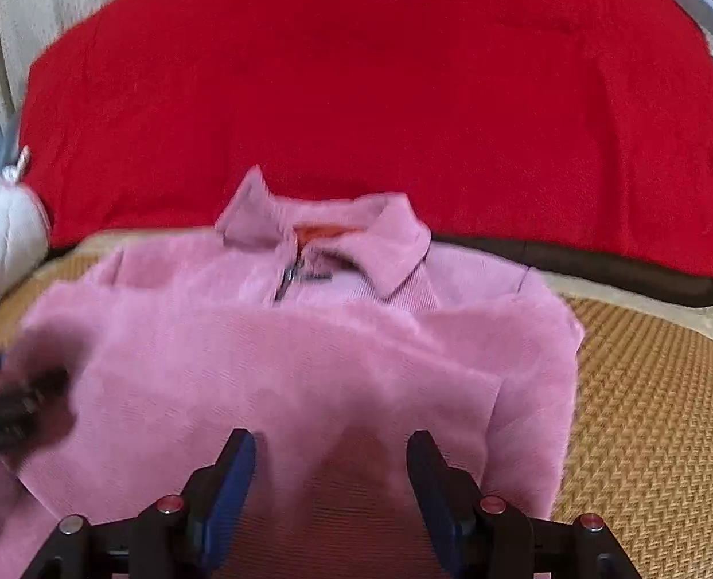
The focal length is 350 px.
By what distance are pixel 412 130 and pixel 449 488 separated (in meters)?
0.32

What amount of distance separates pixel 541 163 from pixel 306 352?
0.960ft

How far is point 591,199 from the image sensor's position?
0.29m

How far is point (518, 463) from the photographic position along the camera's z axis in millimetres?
114

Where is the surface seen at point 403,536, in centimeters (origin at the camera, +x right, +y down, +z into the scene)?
(1.8, 8.1, 9.6)

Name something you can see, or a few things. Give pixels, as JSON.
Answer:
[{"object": "woven mat", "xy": [665, 426]}]

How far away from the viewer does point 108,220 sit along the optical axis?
39.0cm

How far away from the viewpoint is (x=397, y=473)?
117 millimetres

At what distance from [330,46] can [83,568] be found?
17.35 inches

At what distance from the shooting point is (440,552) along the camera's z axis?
2.58 inches

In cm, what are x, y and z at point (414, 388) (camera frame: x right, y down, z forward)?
(2.6, 4.3, 14.8)

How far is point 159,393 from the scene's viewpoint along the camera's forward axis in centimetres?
14.5

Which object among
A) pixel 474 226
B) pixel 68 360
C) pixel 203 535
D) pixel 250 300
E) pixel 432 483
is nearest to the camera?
pixel 203 535

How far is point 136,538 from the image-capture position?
0.05 m

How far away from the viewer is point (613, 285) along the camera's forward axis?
0.28 meters

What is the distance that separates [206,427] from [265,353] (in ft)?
0.14

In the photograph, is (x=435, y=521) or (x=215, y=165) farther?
(x=215, y=165)
